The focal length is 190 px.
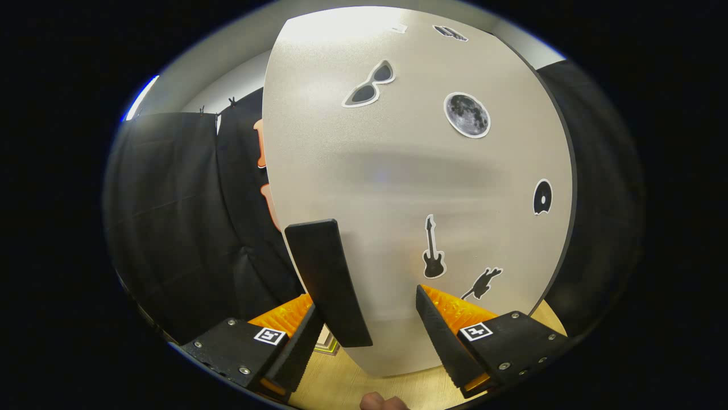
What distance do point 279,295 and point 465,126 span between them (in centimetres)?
104.6

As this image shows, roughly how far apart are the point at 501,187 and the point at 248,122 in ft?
3.516

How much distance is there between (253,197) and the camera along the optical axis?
74.7 centimetres

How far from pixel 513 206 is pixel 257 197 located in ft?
2.928

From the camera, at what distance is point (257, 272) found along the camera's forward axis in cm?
76.9

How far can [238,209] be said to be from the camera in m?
0.758

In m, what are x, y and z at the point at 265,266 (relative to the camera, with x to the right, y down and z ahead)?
(-0.512, 0.303, 0.781)

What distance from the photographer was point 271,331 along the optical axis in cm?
6.6

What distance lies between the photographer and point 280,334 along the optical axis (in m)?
0.066

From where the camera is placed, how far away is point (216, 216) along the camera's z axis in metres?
0.713

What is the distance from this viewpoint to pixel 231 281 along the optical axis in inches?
27.66

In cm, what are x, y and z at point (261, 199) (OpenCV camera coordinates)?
(-48.4, -7.0, 74.1)

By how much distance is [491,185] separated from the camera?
0.469 ft

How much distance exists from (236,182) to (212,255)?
1.482 feet

